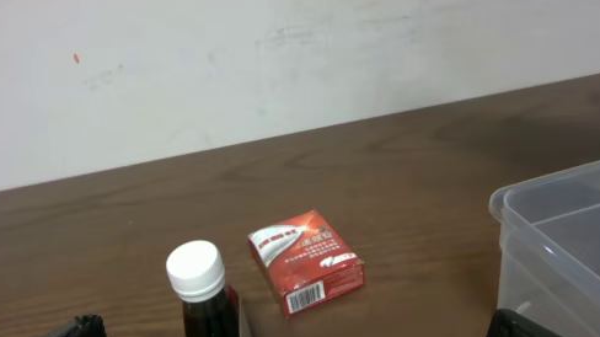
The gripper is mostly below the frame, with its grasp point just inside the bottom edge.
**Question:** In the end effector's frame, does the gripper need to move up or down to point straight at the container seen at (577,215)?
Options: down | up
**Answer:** down

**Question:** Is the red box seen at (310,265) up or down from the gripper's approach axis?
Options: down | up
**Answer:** down

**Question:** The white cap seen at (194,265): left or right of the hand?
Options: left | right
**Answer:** left

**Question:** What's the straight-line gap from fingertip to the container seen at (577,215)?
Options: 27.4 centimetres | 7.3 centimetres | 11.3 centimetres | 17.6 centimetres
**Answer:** 27.4 centimetres

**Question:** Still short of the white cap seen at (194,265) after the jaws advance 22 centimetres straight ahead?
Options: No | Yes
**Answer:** No

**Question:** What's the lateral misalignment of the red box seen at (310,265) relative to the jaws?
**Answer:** right: 1.9 centimetres

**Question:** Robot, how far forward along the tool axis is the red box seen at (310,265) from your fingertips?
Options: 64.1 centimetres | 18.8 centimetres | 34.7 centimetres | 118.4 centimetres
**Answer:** 18.8 centimetres

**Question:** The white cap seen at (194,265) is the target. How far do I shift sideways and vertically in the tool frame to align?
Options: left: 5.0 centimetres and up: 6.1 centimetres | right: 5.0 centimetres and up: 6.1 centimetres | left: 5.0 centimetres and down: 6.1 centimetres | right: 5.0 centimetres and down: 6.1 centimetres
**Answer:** left: 5.0 centimetres and down: 6.1 centimetres

